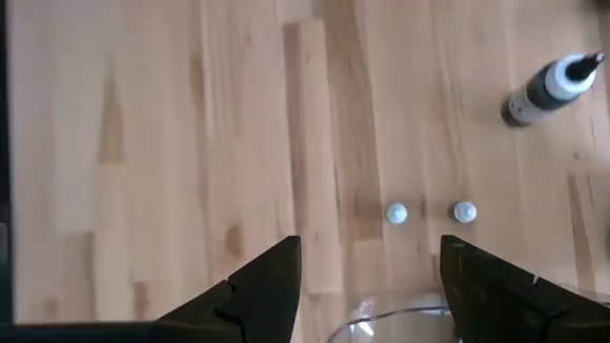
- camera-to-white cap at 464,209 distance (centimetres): 29.4
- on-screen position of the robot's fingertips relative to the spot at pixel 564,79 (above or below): below
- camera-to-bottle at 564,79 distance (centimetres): 23.7
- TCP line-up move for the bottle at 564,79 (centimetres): right 14.5; up 4.6
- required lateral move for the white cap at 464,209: right
